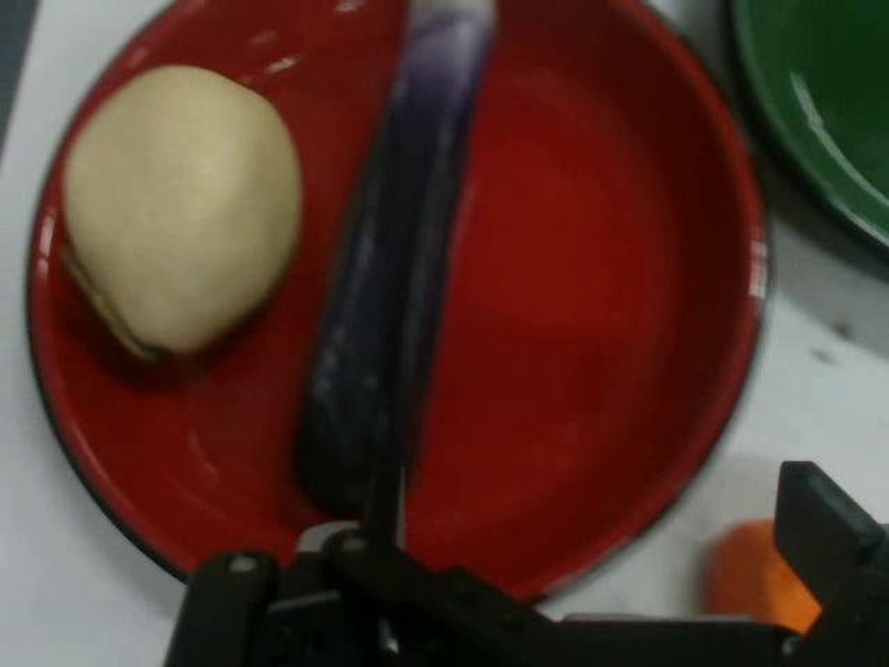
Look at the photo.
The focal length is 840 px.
1. width of the potato @ (179,209), in meters? No need to be exact.
about 0.08 m
2. what is distance of the red plate @ (597,280) to the camera
(Unit: meters) No need to be exact.
about 0.30 m
3. please estimate depth for the eggplant @ (396,264)
(Unit: meters) No need to be exact.
about 0.27 m
4. Estimate the camera's range to the potato @ (179,209). (Unit: meters) No need to be exact.
about 0.26 m
